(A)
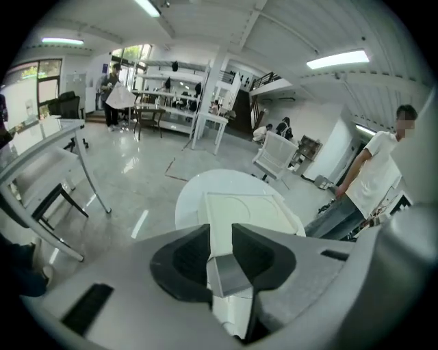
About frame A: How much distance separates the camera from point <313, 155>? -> 2.9 metres
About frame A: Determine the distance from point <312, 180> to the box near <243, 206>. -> 4.5 metres
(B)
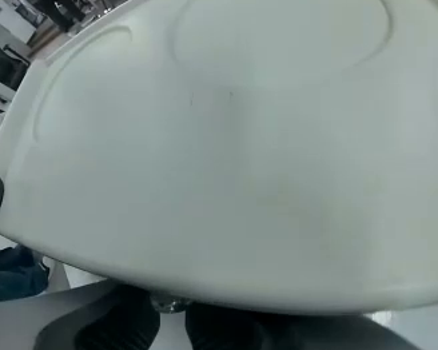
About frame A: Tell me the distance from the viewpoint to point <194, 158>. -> 1.9 metres
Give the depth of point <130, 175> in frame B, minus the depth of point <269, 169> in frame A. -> -1.3 metres
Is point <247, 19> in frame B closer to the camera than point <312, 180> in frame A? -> Yep
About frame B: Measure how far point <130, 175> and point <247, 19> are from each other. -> 0.1 metres
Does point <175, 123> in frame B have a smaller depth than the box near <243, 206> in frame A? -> Yep
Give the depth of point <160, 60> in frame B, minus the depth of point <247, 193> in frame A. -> -0.4 metres
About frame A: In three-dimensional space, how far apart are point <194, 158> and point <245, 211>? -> 1.8 metres
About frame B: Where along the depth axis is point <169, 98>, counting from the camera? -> 0.1 metres
